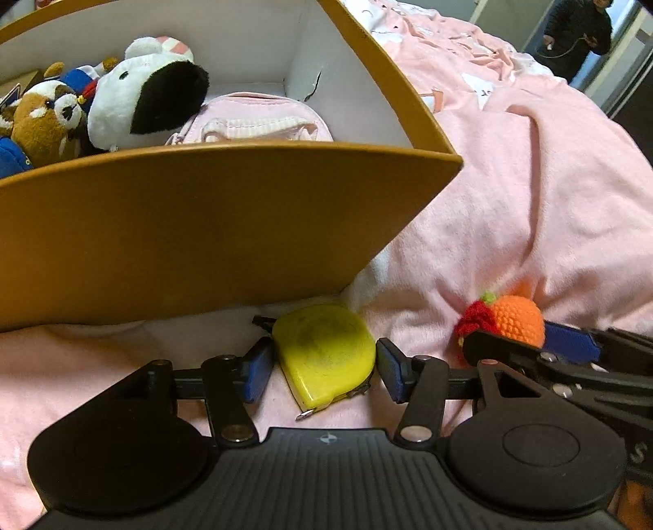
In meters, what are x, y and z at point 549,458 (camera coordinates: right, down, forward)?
(0.047, 0.039, 0.041)

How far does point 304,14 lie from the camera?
15.6 cm

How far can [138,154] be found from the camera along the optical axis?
0.05 metres

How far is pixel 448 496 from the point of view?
4.1 centimetres

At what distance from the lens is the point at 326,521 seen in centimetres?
3.9

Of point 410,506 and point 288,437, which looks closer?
point 410,506

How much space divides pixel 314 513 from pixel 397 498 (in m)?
0.01

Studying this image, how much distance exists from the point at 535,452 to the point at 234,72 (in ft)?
0.90

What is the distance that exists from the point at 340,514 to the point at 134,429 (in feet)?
0.16

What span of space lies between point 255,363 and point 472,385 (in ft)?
0.25

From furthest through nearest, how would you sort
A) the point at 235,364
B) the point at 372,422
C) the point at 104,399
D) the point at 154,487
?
the point at 372,422, the point at 235,364, the point at 104,399, the point at 154,487

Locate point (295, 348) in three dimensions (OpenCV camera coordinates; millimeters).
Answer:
(-14, 32, 126)

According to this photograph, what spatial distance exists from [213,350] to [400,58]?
1.131 feet

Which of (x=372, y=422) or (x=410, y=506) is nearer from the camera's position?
(x=410, y=506)

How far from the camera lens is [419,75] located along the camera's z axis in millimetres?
282

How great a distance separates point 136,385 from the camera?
74 mm

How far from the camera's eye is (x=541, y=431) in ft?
0.16

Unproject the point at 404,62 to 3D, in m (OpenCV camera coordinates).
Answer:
(0.088, -0.239, 0.276)

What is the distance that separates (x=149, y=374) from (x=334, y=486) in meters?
0.07

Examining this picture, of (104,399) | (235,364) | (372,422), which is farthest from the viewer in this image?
(372,422)

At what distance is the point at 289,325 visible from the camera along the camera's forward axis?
0.13m

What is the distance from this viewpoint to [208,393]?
0.08 metres

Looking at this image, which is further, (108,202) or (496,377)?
(496,377)
